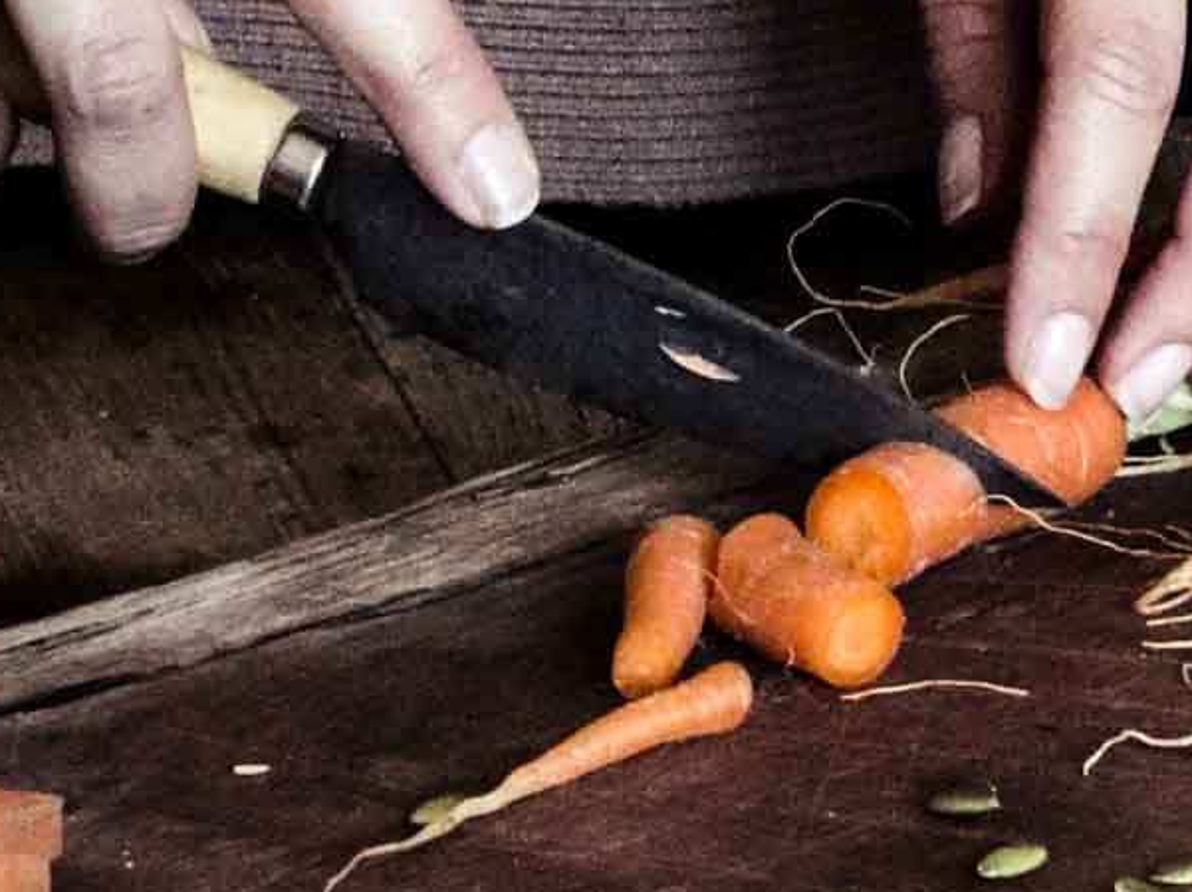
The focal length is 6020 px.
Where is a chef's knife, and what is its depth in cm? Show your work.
Position in the image: (558, 296)
Edges: (187, 96), (1058, 504)
Size in the image = √((1058 − 187)² + (504 − 96)²) = 962 px
Physical size ≈ 14.5 cm
Distance from the camera = focal length × physical size / size in the image = 6020 × 14.5 / 962 = 90.7 cm
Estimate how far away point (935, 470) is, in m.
0.921
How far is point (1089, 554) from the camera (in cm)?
94.5
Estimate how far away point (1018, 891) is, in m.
0.841
